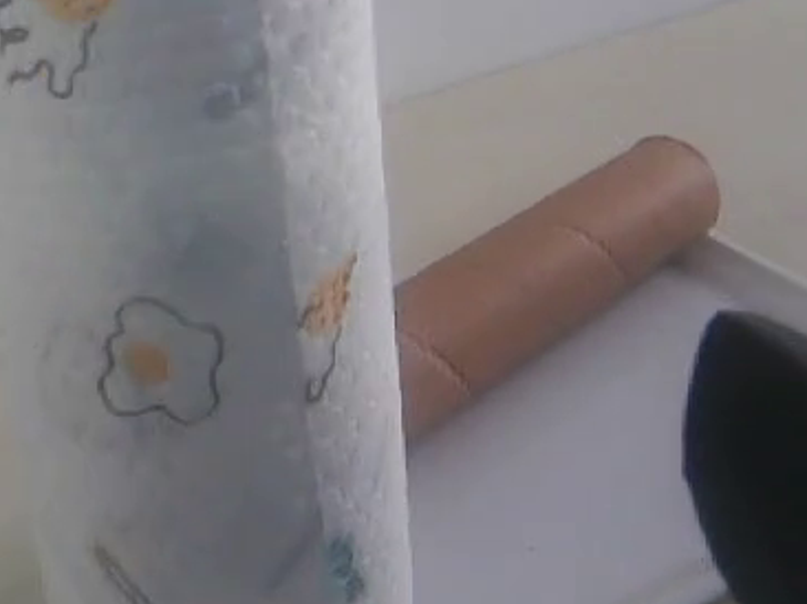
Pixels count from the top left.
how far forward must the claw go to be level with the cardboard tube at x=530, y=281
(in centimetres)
The cardboard tube at x=530, y=281: 28.7 cm.
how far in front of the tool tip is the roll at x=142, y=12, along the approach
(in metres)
That'd be 0.055 m.
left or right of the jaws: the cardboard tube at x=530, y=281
Hmm, right.
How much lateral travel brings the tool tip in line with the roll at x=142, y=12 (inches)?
Probably 0.7 in left.
